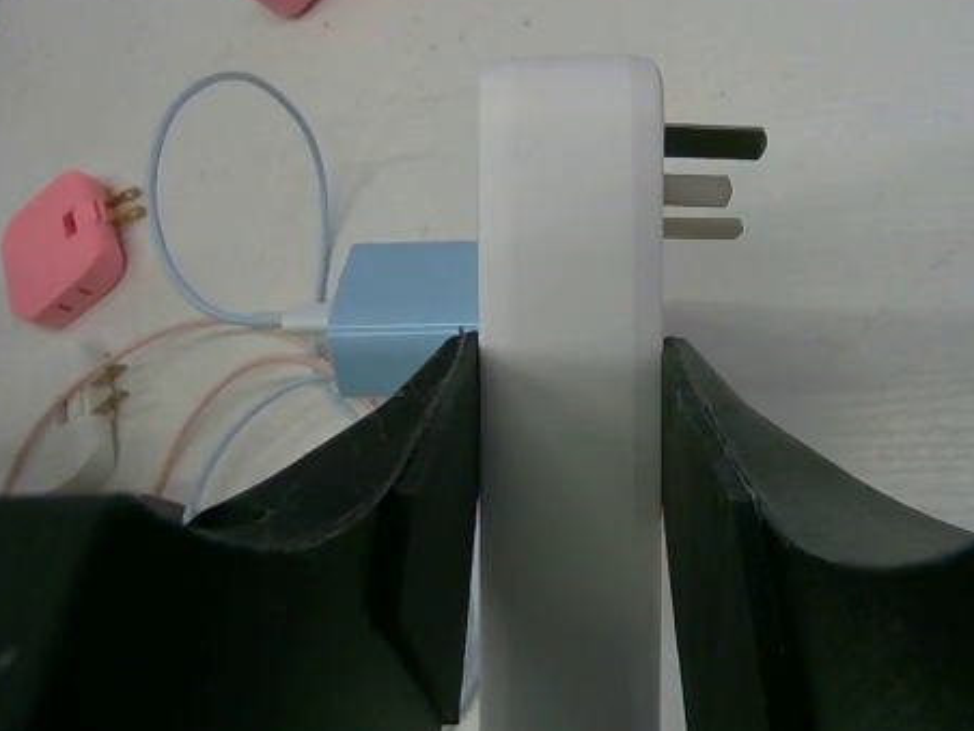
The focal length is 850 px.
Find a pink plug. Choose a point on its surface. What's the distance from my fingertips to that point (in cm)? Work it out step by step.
Where the fingertips would meet: at (571, 359), depth: about 14.9 cm
Pink plug: at (61, 244), depth: about 38.0 cm
Ahead = object depth - fingertip depth = 38.0 - 14.9 = 23.1 cm
Right of the fingertips: about -23.3 cm
Down from the fingertips: about -2.4 cm
Straight-line distance = sqrt(ahead^2 + right^2 + down^2) = sqrt(23.1^2 + (-23.3)^2 + (-2.4)^2) = 32.9 cm
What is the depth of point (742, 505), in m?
0.077
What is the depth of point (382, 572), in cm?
7.2
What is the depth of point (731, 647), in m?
0.078
